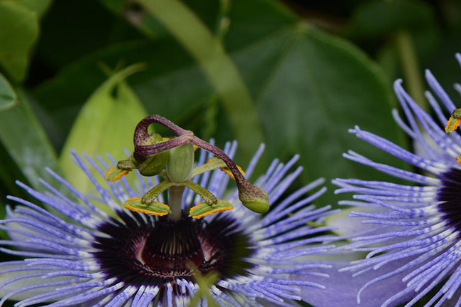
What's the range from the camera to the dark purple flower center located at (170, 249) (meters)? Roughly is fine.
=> Somewhere near 0.26 meters.
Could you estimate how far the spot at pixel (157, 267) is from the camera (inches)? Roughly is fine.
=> 10 inches, roughly.
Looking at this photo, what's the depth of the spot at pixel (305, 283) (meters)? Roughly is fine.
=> Estimated at 0.25 meters.
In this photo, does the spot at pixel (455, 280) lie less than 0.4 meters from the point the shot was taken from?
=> Yep
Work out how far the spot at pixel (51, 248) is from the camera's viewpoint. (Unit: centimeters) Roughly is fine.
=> About 25 centimeters.
